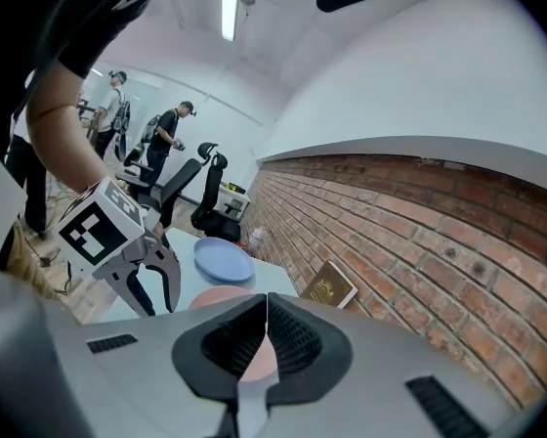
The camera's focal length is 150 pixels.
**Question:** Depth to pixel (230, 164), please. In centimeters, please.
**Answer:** 300.2 centimeters or so.

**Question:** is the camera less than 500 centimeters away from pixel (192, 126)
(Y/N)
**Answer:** Y

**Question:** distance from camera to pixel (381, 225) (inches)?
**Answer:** It's about 18.2 inches away.

